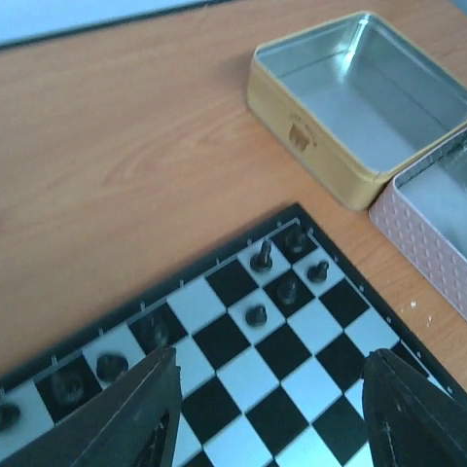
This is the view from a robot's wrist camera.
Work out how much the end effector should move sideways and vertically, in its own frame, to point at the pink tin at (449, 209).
right: 178 mm / down: 66 mm

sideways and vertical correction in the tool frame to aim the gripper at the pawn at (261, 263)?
left: 8 mm / down: 72 mm

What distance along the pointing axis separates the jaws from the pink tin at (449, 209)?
around 288 mm

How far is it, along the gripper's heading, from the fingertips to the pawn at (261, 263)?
around 187 mm

